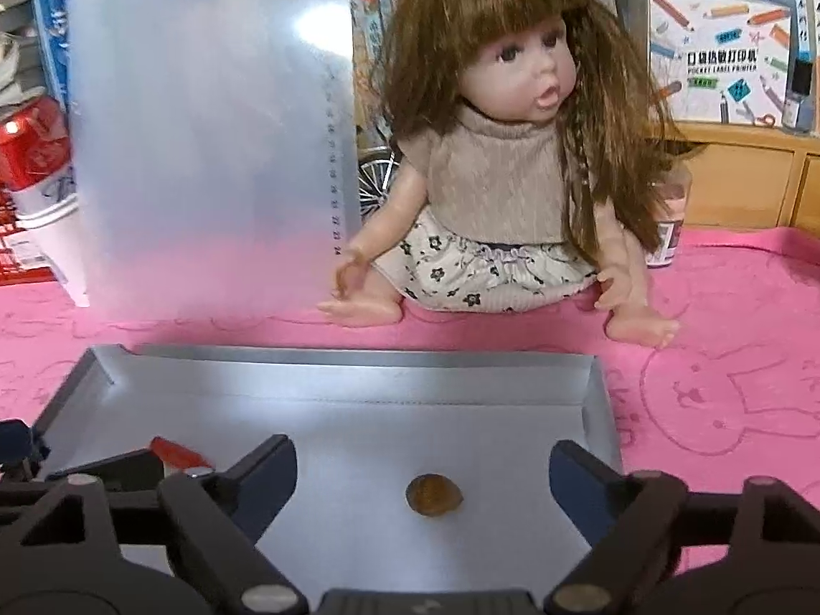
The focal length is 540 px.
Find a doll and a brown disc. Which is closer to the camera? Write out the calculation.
Doll: pixel (498, 146), depth: about 29.5 cm
Brown disc: pixel (432, 494), depth: about 22.5 cm
Depths: 22.5 < 29.5
Closer to the camera: brown disc
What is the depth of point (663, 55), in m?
0.318
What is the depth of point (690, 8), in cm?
29.5
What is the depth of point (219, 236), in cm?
35.5
